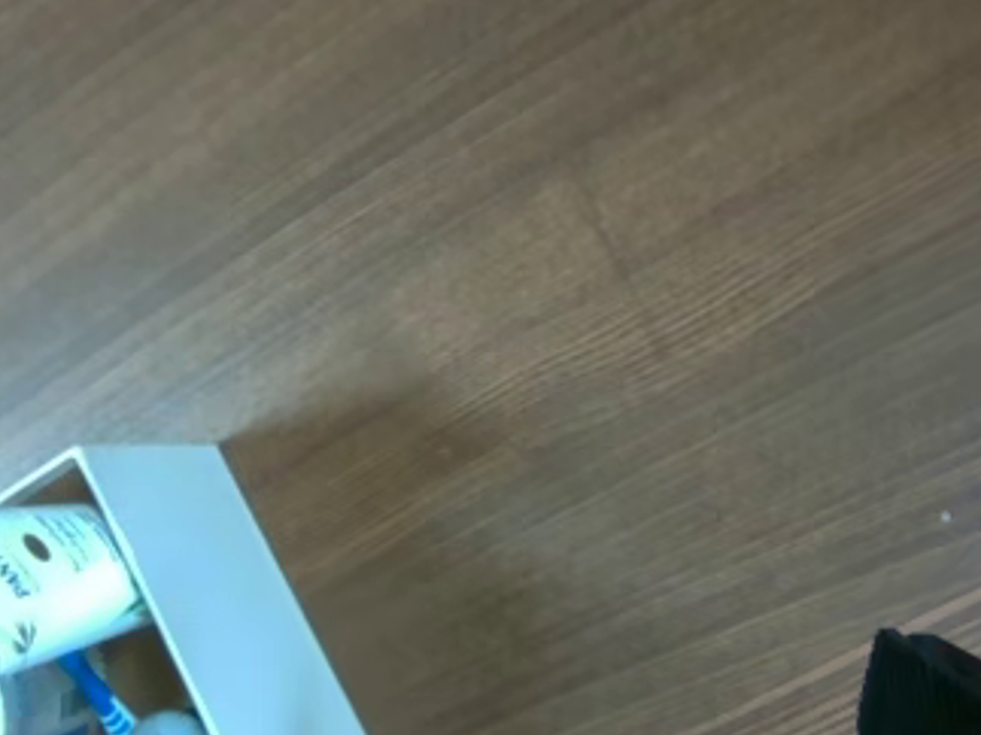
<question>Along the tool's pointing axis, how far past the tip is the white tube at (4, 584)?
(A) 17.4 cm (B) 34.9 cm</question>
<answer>A</answer>
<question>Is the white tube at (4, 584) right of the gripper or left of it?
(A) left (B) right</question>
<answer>A</answer>
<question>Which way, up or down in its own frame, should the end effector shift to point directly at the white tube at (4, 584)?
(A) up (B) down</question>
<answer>B</answer>
